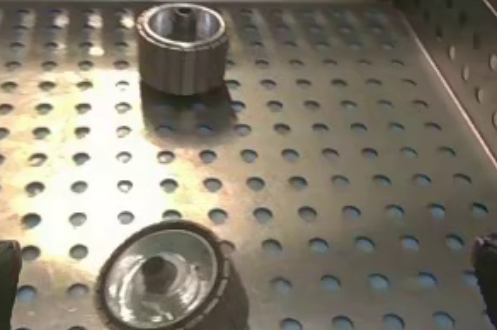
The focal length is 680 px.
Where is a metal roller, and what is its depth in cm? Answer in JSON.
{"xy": [182, 36], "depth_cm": 27.1}
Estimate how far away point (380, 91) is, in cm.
27.5
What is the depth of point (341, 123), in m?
0.259
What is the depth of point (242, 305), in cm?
18.6
